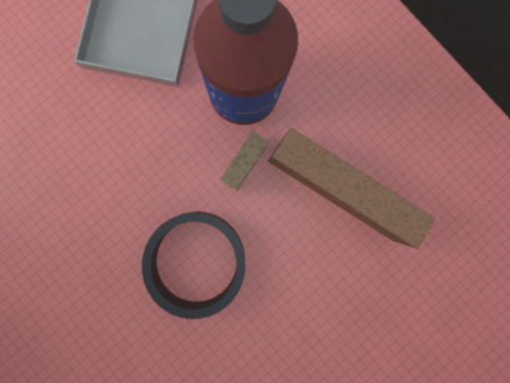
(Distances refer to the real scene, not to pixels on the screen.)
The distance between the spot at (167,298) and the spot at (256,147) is 155 mm.
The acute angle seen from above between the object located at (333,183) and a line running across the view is 33°.
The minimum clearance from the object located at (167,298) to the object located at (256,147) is 30 mm.
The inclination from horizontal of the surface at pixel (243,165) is 0°.
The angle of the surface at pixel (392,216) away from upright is 90°.
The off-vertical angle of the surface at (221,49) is 33°.
